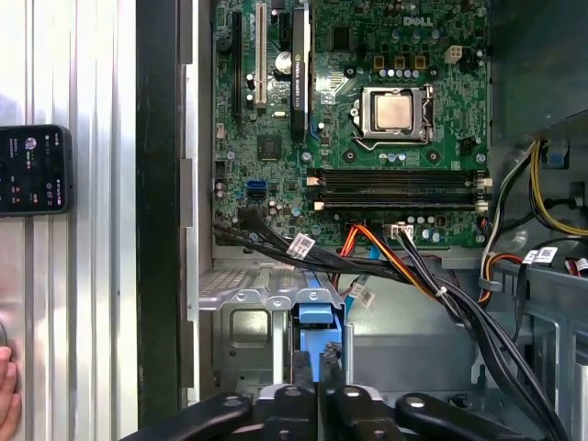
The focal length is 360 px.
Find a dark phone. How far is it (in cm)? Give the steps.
Pixel: (36, 169)
Endpoints: (36, 125), (36, 214)
Size in the image = 214 - 125 = 89 px
True size ≈ 7.9 cm
Distance from the camera = focal length · true size / size in the image = 360 · 7.9 / 89 = 32.0 cm
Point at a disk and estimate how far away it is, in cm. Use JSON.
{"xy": [317, 320], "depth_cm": 18.0}
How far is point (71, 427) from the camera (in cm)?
33.7
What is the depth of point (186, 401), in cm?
17.0
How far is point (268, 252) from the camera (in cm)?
26.4
